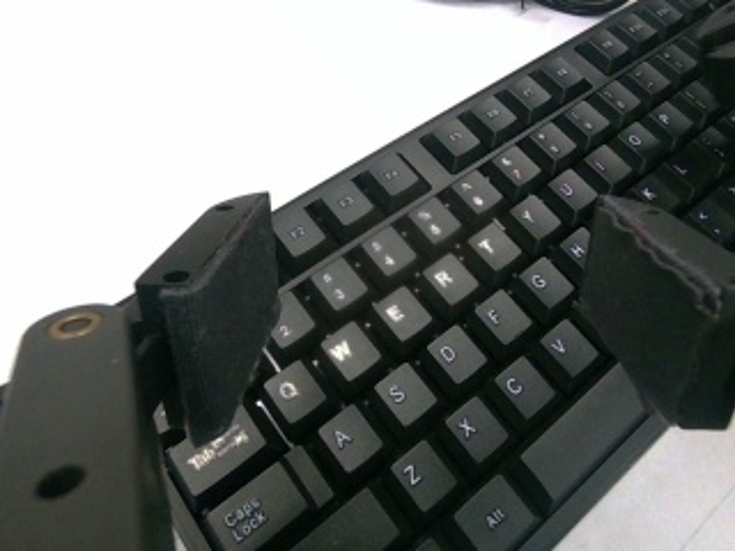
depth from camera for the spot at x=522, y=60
About 0.226 m

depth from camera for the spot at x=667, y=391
About 0.080 m

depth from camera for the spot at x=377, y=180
About 0.166 m

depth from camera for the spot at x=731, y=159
About 0.176 m

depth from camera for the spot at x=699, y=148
About 0.177 m

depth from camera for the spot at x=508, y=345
About 0.144 m

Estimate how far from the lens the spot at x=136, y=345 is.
About 0.078 m

